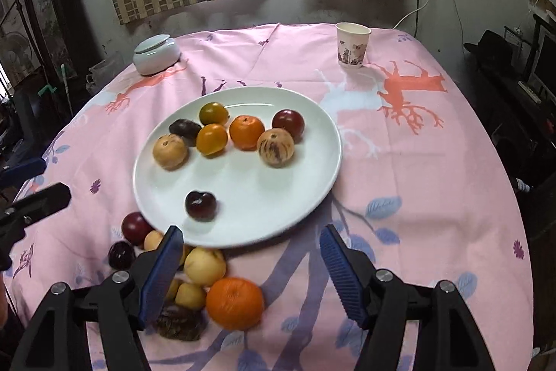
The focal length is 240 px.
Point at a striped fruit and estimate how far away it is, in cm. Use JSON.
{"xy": [275, 147], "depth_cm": 25.3}
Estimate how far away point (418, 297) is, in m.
0.062
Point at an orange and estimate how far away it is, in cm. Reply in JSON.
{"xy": [234, 302], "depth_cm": 15.8}
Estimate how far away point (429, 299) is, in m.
0.060
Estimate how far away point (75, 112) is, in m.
1.444
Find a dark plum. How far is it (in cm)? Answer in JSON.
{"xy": [201, 206], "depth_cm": 23.1}
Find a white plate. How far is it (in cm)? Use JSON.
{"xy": [294, 186], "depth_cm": 25.5}
